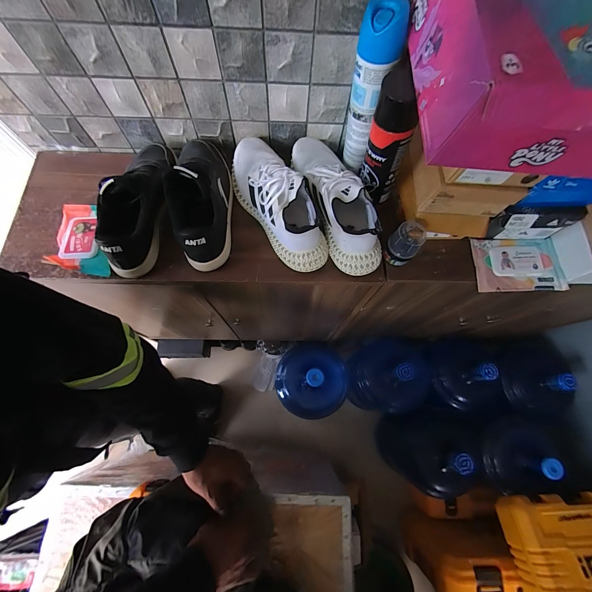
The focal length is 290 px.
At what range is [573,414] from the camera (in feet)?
3.08

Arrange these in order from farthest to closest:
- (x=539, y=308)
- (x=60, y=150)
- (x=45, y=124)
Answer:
(x=539, y=308)
(x=60, y=150)
(x=45, y=124)

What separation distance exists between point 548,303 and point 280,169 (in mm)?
725

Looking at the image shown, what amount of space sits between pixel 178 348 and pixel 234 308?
21.08 inches

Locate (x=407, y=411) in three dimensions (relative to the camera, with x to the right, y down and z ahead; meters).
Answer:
(0.382, 0.396, 0.981)

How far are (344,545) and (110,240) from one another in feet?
2.64

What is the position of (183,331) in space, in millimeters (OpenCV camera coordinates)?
(-409, 130, 1036)

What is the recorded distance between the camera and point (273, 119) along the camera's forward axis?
0.56 metres

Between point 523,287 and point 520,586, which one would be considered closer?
point 523,287

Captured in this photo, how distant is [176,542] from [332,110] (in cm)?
79.8

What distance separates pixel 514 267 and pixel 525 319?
0.42 m

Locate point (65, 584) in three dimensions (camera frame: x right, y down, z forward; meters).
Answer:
(-0.368, 0.460, 0.455)

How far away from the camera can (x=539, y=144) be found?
0.31 metres

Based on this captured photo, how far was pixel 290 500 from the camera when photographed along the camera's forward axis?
68.1 cm

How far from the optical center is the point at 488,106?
9.94 inches

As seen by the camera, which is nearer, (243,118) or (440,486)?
(243,118)

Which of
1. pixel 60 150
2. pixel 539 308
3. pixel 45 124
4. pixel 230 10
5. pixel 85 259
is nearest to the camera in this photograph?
pixel 230 10

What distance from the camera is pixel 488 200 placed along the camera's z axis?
18.20 inches

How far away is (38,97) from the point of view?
1.727ft

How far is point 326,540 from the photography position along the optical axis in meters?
0.66

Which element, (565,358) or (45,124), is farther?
(565,358)

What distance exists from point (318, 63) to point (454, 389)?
1.04 metres

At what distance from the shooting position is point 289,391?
101.2 centimetres
